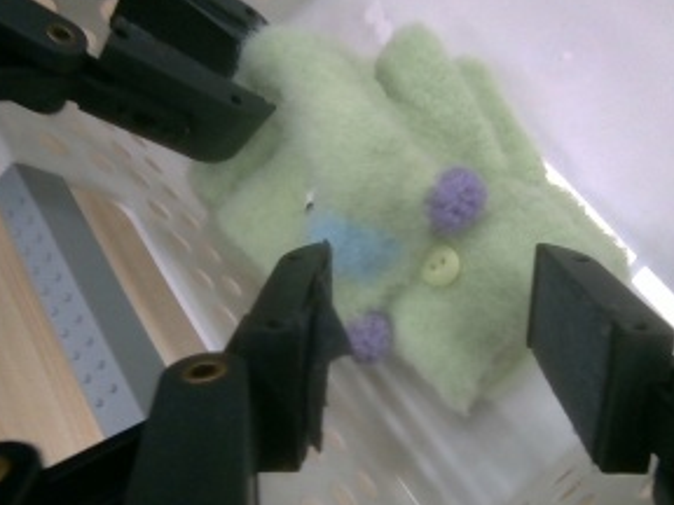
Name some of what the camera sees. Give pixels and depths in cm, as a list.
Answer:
- fuzzy pale-green glove (394, 202): 12.5 cm

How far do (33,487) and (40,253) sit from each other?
0.252 feet

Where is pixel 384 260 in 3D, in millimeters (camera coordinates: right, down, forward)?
(13, 2, 133)

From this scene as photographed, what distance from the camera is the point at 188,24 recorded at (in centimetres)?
13.9

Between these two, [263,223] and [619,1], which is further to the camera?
[619,1]

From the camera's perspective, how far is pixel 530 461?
149 millimetres

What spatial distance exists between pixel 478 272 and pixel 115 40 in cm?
9.7

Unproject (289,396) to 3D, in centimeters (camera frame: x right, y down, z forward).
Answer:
(-0.6, 2.0, 7.1)

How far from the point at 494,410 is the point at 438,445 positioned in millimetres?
21

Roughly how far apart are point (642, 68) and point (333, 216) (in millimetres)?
122

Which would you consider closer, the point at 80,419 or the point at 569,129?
the point at 569,129

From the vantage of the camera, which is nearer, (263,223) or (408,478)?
(263,223)

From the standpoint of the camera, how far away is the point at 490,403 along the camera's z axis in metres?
0.16

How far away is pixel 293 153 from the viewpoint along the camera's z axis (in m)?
0.13

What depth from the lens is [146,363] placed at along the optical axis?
0.12 metres

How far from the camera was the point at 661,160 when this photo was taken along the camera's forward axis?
0.506ft

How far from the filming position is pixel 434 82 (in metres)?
0.14

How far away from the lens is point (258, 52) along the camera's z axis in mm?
140
